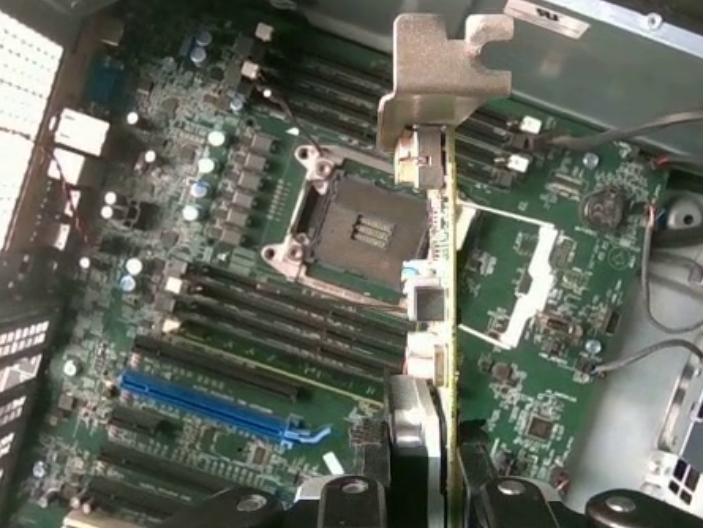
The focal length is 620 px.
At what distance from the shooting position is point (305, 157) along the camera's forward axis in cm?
33.2

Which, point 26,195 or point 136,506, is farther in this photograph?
point 136,506

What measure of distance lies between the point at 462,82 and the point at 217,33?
238 mm

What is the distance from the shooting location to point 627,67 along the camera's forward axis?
236 millimetres

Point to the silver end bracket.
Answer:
(443,65)

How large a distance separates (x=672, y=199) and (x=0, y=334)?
348mm

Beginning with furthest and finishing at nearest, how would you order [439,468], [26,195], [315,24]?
[315,24]
[26,195]
[439,468]

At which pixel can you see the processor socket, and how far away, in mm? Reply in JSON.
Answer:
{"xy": [356, 207], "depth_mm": 329}

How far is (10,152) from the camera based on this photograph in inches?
11.09

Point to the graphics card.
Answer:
[432, 297]

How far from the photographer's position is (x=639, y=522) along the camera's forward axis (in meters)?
0.098

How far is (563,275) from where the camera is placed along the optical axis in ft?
1.084

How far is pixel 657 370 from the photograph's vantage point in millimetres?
349

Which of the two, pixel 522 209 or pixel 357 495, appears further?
pixel 522 209

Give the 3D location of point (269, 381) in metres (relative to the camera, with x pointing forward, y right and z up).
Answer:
(0.332, -0.043, -0.062)

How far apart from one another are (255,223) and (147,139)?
0.072m

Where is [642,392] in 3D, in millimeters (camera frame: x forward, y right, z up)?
(350, 168, -74)

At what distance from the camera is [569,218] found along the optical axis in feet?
1.078

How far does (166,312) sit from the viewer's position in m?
0.334

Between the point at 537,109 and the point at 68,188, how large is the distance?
9.27 inches
